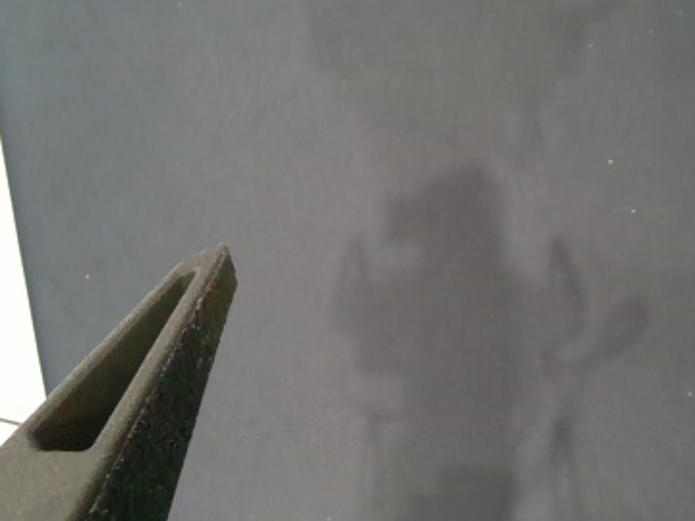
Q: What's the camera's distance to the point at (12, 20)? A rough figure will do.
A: roughly 35 centimetres
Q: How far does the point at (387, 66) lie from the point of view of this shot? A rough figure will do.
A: roughly 32 centimetres
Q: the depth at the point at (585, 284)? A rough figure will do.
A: roughly 32 centimetres
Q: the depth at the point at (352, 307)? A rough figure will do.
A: roughly 34 centimetres
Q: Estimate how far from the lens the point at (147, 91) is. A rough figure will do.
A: roughly 34 centimetres
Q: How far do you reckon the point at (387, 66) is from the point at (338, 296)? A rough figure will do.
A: roughly 12 centimetres
